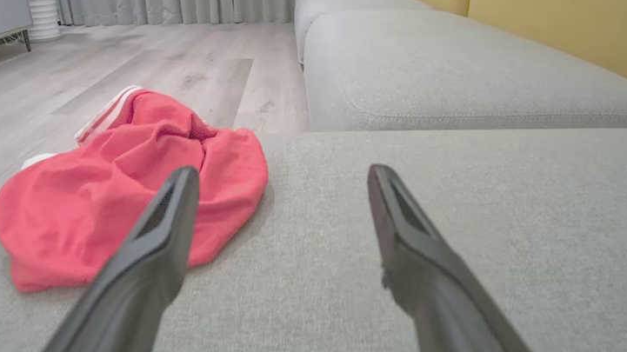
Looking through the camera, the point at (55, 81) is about 6.5 ft away.
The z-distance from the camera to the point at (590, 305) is 0.8 ft.
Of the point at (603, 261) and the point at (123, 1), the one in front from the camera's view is the point at (603, 261).
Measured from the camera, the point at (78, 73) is 6.9 ft away.
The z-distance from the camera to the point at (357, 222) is 1.0 ft.
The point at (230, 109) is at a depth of 5.4 ft.
